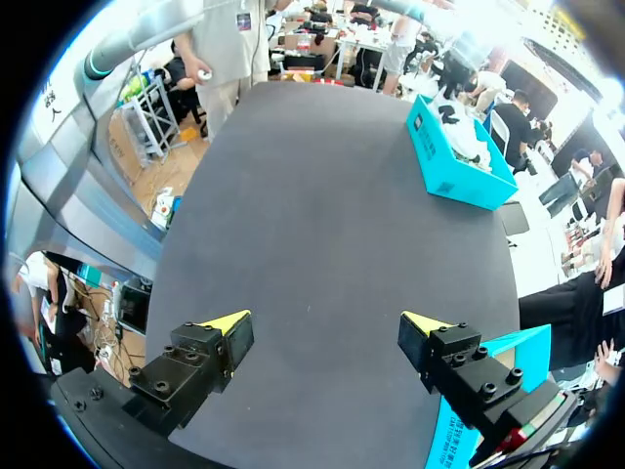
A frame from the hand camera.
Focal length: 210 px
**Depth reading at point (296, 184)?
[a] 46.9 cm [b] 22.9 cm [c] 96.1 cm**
a

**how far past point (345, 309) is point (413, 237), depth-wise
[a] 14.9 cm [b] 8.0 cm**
b

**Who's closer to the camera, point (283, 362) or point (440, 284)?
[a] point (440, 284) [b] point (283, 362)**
b

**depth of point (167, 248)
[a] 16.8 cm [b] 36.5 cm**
b

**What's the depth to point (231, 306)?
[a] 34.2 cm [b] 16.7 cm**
a

